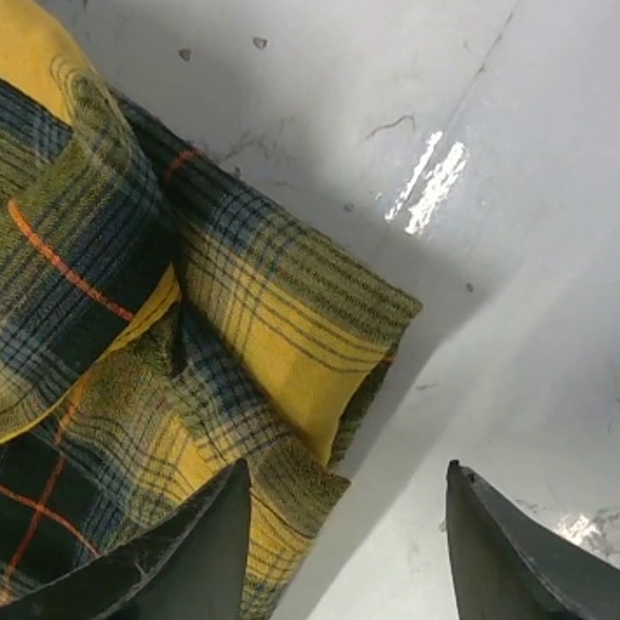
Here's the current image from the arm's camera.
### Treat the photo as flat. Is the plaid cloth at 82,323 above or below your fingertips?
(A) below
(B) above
B

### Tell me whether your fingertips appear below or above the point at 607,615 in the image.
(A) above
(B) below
A

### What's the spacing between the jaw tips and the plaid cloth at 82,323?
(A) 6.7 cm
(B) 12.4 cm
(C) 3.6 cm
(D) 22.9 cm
A

